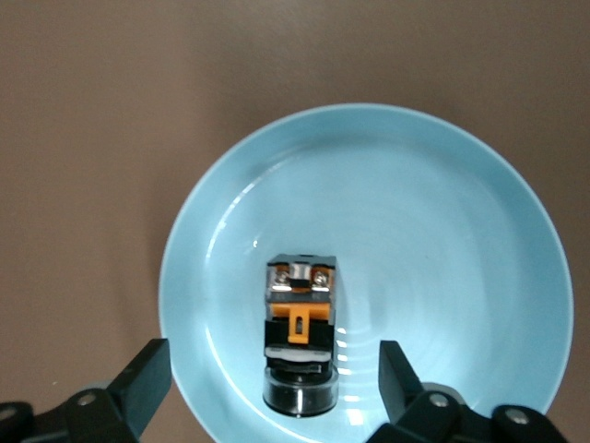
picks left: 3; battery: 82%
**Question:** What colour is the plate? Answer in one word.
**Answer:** Blue

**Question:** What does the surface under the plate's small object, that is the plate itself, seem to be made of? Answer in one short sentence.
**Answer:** It seems to be made of smooth, glossy plastic or glazed ceramic.

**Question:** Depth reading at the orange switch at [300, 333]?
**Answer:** 154 mm.

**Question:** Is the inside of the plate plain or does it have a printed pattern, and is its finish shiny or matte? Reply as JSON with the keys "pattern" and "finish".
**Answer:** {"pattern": "plain", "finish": "shiny"}

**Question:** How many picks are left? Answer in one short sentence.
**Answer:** There are 3 picks left.

